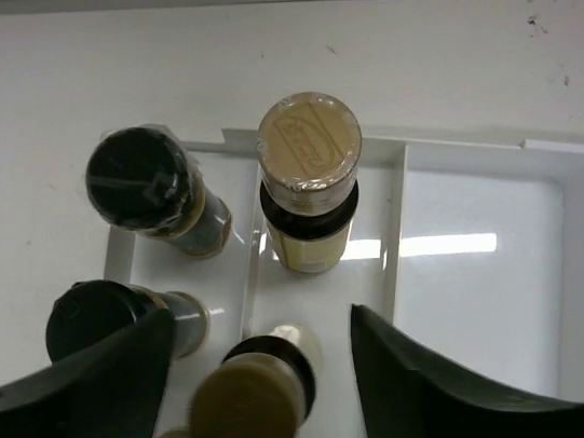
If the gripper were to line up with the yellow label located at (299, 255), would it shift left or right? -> Hmm, right.
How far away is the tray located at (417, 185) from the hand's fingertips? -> About 156 millimeters straight-line.
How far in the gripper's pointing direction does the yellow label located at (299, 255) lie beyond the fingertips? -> The yellow label located at (299, 255): 41 millimeters.
